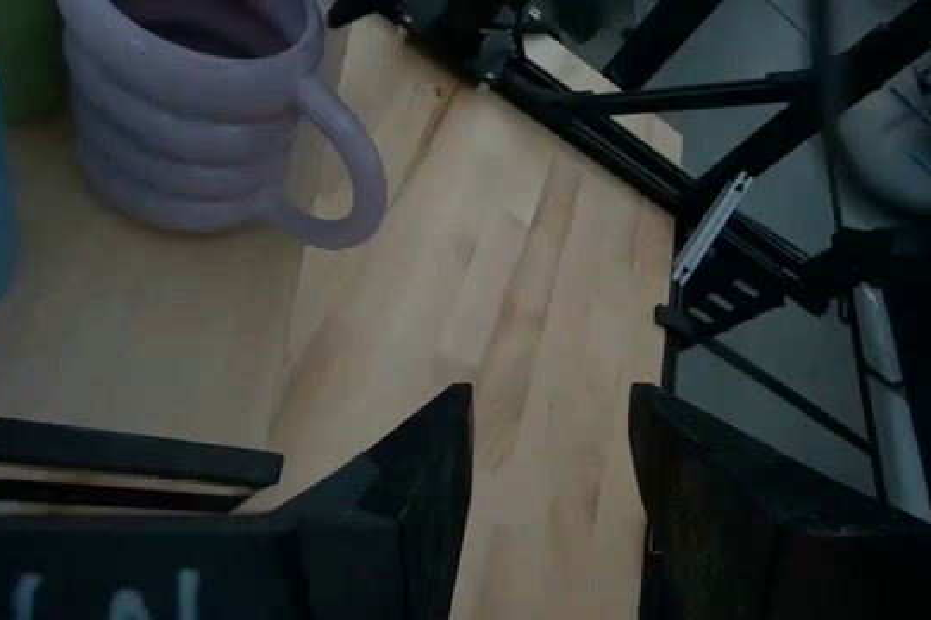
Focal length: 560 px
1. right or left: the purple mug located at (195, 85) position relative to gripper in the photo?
left
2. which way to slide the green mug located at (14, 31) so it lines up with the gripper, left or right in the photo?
right
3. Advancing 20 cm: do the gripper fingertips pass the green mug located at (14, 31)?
yes
